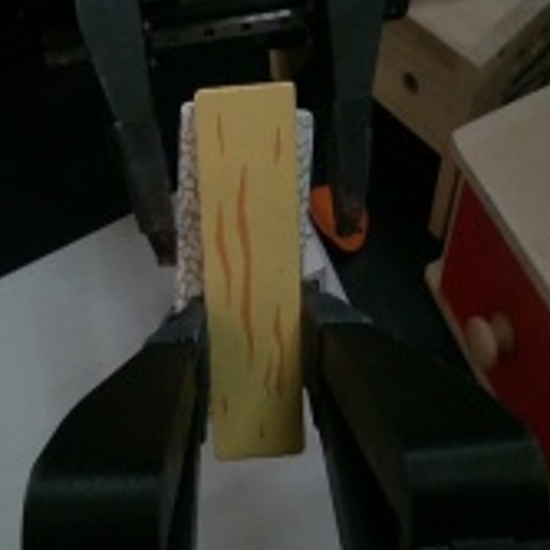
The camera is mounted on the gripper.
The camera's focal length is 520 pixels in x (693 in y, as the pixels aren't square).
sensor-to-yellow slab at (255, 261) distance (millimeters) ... 131
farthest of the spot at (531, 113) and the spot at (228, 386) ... spot at (531, 113)
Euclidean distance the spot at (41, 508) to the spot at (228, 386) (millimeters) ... 67
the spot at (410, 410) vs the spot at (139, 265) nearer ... spot at (410, 410)
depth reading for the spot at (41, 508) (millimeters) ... 70
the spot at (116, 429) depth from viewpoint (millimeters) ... 81
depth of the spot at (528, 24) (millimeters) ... 332
